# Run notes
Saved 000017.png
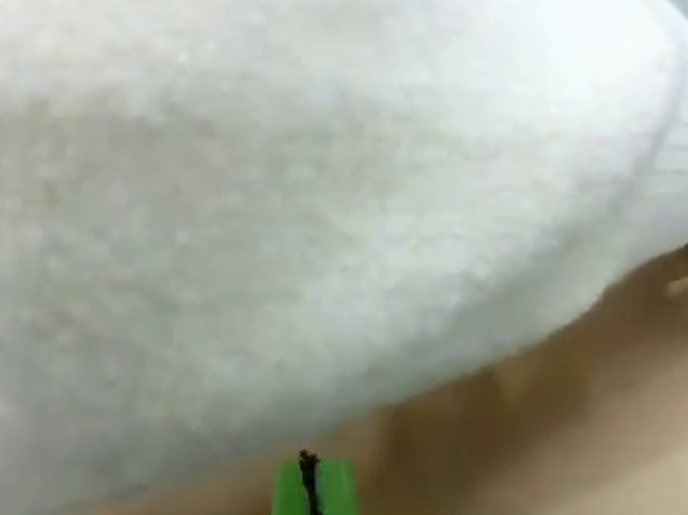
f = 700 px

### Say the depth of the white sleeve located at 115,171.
7.1 centimeters

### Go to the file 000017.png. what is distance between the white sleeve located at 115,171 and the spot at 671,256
22.8 centimeters

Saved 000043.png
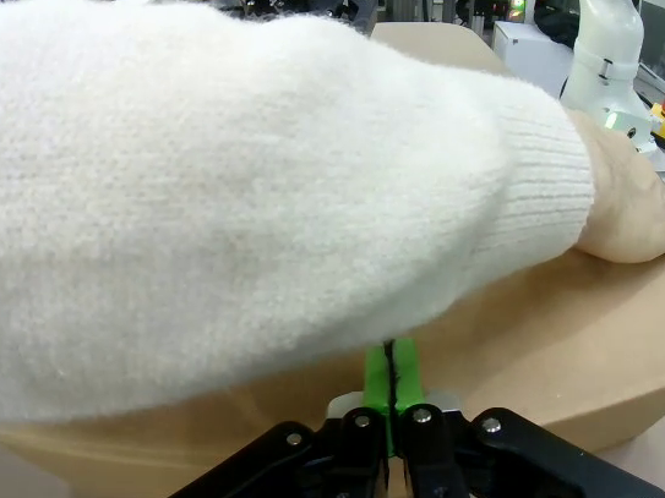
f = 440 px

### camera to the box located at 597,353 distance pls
16.4 centimeters

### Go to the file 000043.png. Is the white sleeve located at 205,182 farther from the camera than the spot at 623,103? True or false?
False

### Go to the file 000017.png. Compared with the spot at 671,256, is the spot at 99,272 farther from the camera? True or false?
False

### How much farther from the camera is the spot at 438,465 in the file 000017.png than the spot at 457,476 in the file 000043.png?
10.4 centimeters

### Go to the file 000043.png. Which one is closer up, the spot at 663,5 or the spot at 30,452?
The spot at 30,452

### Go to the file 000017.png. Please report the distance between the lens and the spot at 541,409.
19.5 centimeters

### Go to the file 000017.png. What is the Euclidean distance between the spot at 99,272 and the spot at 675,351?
19.7 centimeters

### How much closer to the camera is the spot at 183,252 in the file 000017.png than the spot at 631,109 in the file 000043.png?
51.8 centimeters

